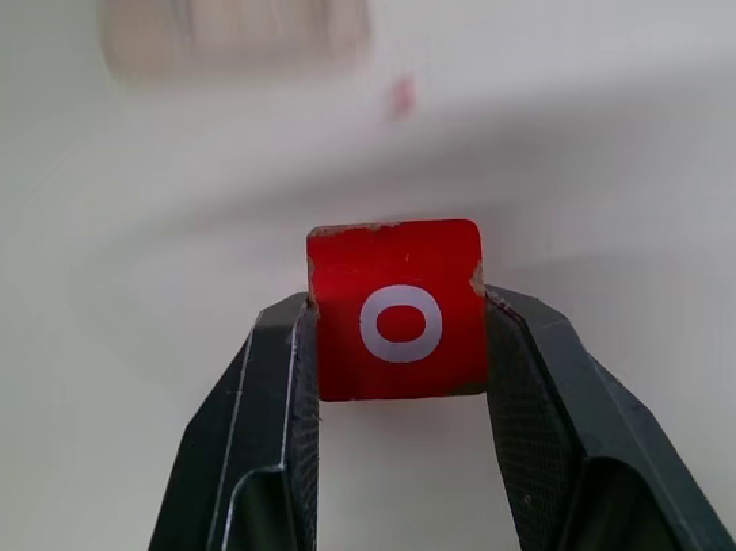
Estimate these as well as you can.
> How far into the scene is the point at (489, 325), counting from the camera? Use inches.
3.6 inches
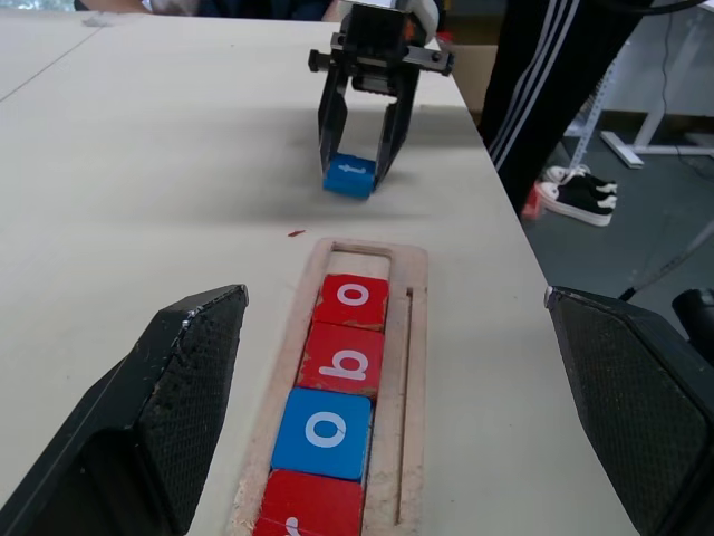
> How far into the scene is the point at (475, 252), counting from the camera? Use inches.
9.8 inches
